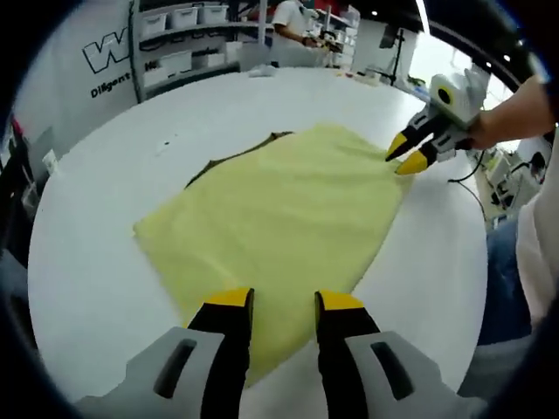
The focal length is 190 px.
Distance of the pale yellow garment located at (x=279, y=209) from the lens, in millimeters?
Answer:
193 mm
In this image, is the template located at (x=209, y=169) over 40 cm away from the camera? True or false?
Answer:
False
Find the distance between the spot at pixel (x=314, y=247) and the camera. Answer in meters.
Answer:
0.168 m
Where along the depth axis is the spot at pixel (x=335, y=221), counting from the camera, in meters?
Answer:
0.190 m
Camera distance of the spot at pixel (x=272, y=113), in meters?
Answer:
0.371 m
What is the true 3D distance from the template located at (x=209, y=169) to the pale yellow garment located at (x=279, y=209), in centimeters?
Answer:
11.5 cm
